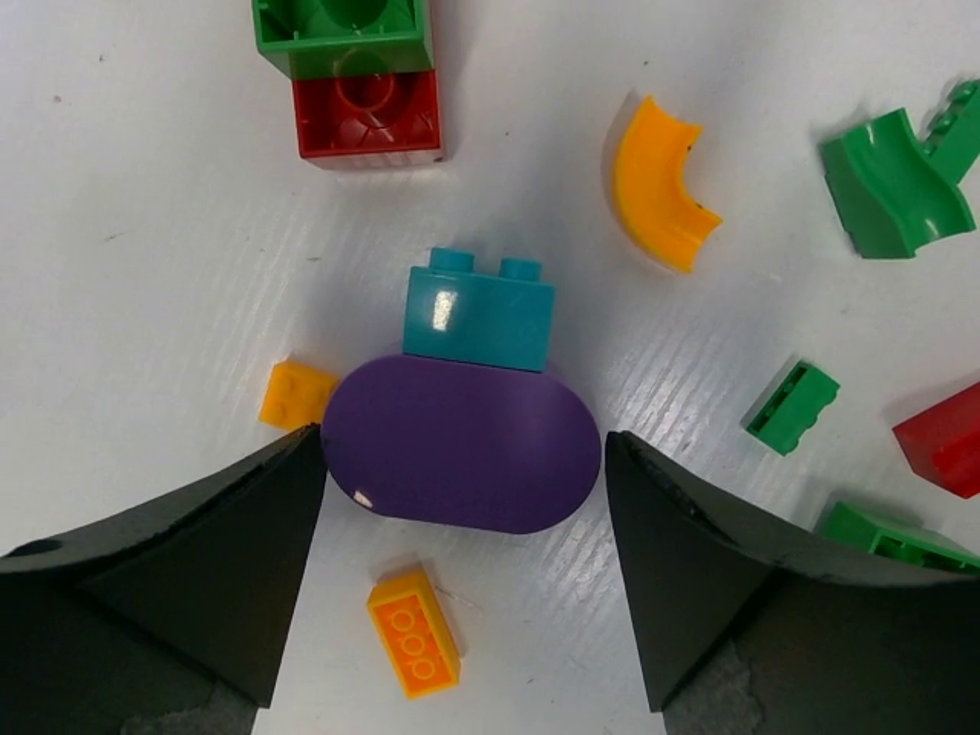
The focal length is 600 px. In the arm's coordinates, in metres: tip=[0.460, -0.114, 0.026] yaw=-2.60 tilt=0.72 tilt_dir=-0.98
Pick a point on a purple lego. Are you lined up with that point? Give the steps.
Purple lego: at (447, 443)
Where the gripper would land, going straight down: (464, 442)
Offset right in the picture ≈ -0.002 m
Offset up in the picture ≈ 0.005 m
Picture right, in the arm's axes = (cos(yaw), sin(yaw)) = (cos(-2.60), sin(-2.60)) = (-0.857, -0.516)
Picture up, in the arm's axes = (-sin(yaw), cos(yaw)) = (0.516, -0.857)
Move = offset right × picture right + offset up × picture up = -0.002 × (-0.857, -0.516) + 0.005 × (0.516, -0.857) = (0.004, -0.003) m
Goal = tip + move = (0.460, -0.114) + (0.004, -0.003) = (0.464, -0.117) m
Length of the move = √(0.004² + (-0.003)²) = 0.005 m
Lined up (within 0.02 m)? 0.005 < 0.02, so yes
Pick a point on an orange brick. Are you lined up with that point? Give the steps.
Orange brick: at (406, 613)
Where the gripper would land, going straight down: (464, 442)
Offset right in the picture ≈ -0.016 m
Offset up in the picture ≈ -0.051 m
Picture right, in the arm's axes = (cos(yaw), sin(yaw)) = (cos(-2.60), sin(-2.60)) = (-0.857, -0.516)
Picture up, in the arm's axes = (-sin(yaw), cos(yaw)) = (0.516, -0.857)
Move = offset right × picture right + offset up × picture up = -0.016 × (-0.857, -0.516) + (-0.051) × (0.516, -0.857) = (-0.013, 0.052) m
Goal = tip + move = (0.460, -0.114) + (-0.013, 0.052) = (0.447, -0.062) m
Length of the move = √((-0.013)² + 0.052²) = 0.054 m
Lined up (within 0.02 m)? 0.054 ≥ 0.02, so no
